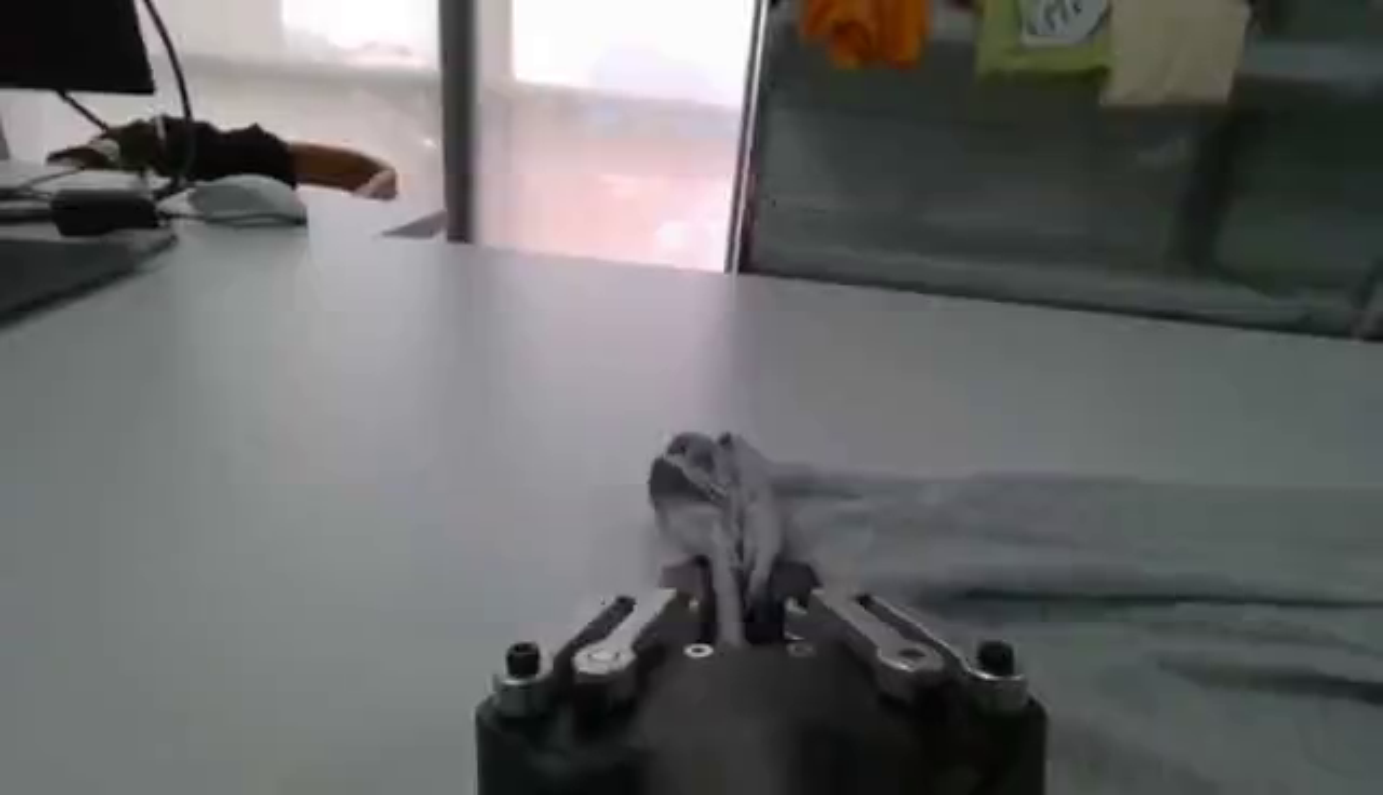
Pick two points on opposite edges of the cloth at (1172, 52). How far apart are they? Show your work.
True span ≈ 18.9 cm
Endpoints: (1111, 52), (1241, 52)
Span in pixels = 1241 - 1111 = 130 px
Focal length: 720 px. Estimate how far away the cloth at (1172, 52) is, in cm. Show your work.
Distance from the camera = focal length * true span / span in pixels = 720 * 18.9 / 130 = 104.7 cm
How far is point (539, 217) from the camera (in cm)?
177.8
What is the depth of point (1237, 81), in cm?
106.5
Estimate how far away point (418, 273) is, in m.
0.552
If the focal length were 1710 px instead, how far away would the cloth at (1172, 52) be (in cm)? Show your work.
Distance from the camera = focal length * true span / span in pixels = 1710 * 18.9 / 130 = 248.6 cm
